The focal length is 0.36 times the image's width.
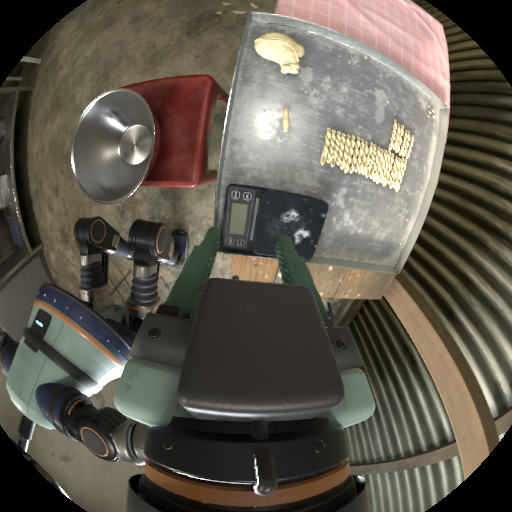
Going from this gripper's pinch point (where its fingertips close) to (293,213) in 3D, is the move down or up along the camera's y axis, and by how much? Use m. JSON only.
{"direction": "up", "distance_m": 0.062}

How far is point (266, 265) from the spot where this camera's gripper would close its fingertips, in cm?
26.3

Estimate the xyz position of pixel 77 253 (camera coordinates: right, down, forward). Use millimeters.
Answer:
(-1391, -19, 961)

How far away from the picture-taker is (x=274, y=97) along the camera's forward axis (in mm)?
240

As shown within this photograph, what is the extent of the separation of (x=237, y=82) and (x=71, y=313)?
57.3 cm

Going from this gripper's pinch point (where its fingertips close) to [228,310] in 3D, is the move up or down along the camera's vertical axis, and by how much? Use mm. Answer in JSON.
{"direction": "down", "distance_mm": 28}

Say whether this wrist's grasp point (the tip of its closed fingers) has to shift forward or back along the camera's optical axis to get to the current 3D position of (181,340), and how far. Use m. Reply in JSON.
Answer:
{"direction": "back", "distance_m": 0.115}

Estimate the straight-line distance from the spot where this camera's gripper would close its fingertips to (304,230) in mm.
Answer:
207

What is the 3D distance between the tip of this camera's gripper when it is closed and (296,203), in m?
0.19

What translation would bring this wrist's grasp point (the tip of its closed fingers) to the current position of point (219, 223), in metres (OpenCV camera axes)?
(-0.068, -0.050, 0.199)

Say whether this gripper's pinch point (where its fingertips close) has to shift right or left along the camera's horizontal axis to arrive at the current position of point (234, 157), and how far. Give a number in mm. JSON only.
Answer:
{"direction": "left", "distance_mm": 32}

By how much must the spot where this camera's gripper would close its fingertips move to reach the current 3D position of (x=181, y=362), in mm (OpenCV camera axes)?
(-16, 48, -122)

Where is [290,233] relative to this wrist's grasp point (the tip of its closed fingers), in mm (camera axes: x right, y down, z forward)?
(73, -28, 182)

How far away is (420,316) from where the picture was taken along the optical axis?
0.35 meters

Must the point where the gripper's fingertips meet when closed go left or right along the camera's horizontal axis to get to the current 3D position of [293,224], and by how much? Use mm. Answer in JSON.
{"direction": "right", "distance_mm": 77}

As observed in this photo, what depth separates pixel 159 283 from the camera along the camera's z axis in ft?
3.62

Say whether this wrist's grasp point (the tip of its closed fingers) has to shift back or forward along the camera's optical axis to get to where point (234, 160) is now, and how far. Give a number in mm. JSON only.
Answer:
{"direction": "forward", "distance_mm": 135}

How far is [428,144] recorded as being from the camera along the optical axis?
9.92 inches

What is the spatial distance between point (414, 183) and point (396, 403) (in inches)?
40.76

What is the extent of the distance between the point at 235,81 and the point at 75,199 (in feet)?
4.17
